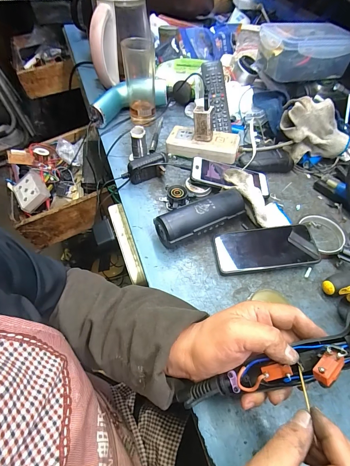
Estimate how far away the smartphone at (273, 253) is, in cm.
42.3
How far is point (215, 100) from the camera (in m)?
0.589
